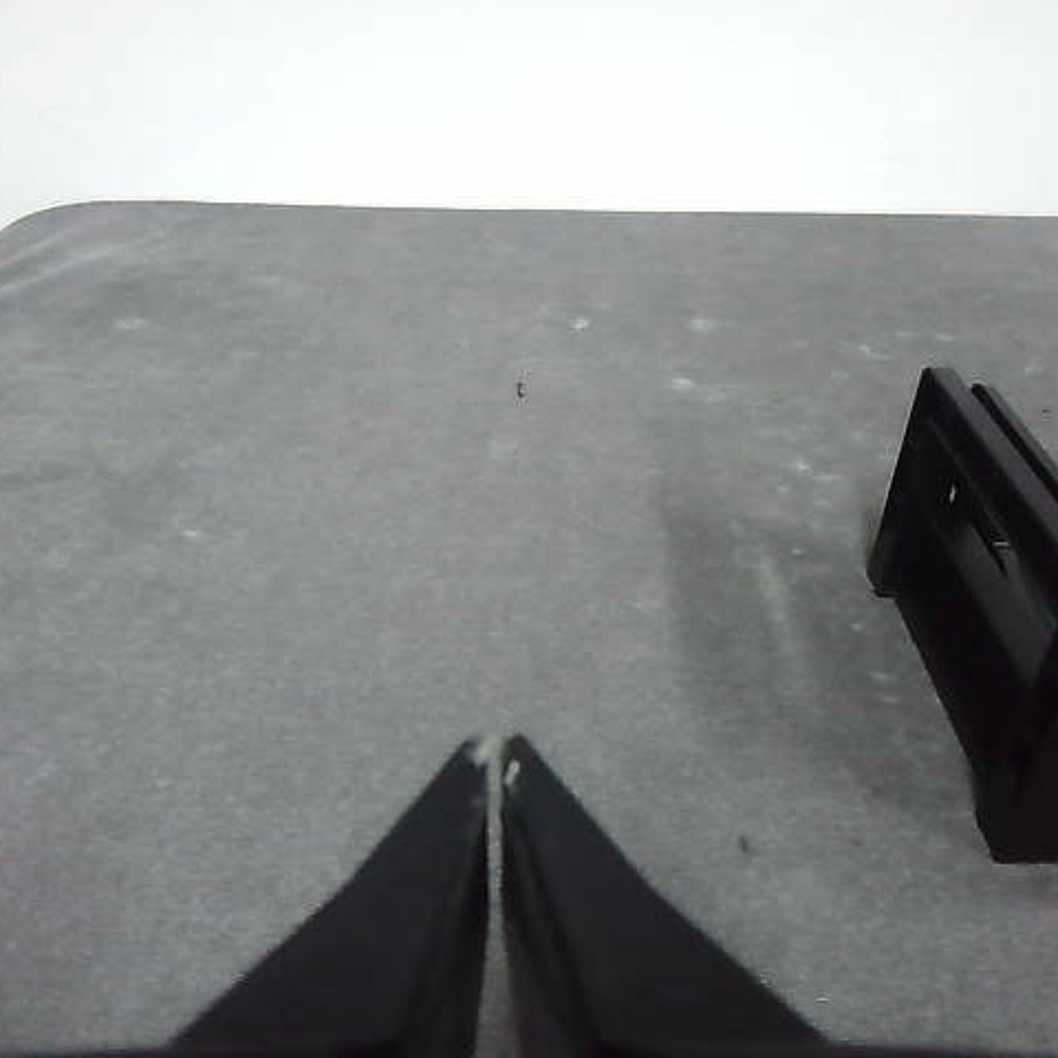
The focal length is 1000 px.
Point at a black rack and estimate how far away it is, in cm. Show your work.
Position in the image: (1043, 622)
Endpoints: (1026, 428), (1026, 860)
Size in pixels = 860 - 428 = 432 px
Actual size ≈ 11.1 cm
Depth = focal length * actual size / size in pixels = 1000 * 11.1 / 432 = 25.7 cm
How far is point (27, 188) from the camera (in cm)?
70.0
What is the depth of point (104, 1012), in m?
0.22
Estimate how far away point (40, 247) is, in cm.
64.3
